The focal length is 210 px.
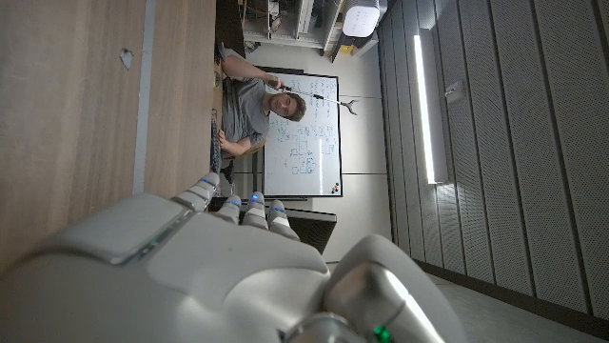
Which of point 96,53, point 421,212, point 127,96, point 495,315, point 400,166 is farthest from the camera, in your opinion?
point 400,166

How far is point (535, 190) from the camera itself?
41.94 inches

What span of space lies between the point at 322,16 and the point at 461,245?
2.192 m

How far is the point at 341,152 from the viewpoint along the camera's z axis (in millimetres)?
2024

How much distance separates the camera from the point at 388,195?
225.2cm

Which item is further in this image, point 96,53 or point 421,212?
point 421,212

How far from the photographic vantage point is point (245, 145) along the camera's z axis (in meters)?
1.376

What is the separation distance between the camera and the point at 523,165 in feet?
3.653

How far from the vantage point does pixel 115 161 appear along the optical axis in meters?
0.179

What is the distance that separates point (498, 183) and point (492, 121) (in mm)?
344

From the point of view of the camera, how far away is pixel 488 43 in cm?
129.0

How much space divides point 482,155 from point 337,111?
1.177m

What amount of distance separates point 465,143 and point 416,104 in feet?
2.005

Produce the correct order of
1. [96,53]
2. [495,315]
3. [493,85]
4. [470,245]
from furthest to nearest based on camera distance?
[470,245] → [493,85] → [495,315] → [96,53]

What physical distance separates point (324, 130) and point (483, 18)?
1.253m

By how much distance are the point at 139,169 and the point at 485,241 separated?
5.681 ft

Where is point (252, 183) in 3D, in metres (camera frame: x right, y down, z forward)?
(-0.447, 0.058, 1.972)

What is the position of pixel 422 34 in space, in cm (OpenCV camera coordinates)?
(98.2, -104.9, 168.9)

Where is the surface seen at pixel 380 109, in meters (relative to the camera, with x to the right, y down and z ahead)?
(0.900, -0.704, 2.378)

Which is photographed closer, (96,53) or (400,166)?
(96,53)

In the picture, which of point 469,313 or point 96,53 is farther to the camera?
point 469,313

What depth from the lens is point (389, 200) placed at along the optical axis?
2244mm

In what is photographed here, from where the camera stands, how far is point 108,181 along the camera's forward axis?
170 mm
